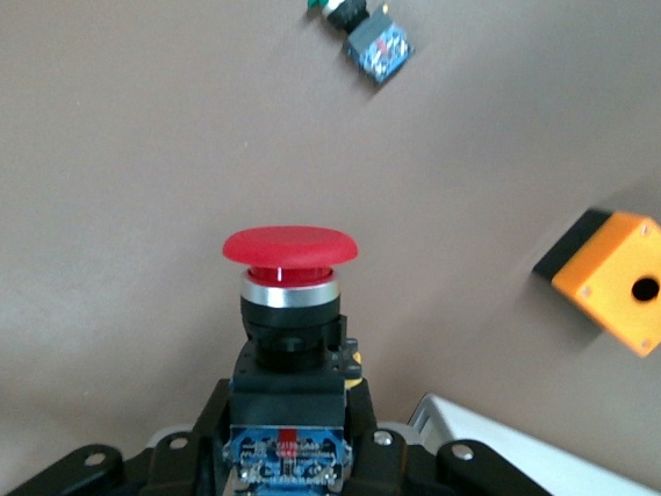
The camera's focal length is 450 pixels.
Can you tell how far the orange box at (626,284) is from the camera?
12.7 inches.
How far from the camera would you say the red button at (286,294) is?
5.0 inches.
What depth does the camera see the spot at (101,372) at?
15.0 inches.
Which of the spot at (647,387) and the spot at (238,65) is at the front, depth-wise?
The spot at (238,65).
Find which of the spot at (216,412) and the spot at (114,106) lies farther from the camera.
The spot at (114,106).
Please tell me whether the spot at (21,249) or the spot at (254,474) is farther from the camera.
The spot at (21,249).
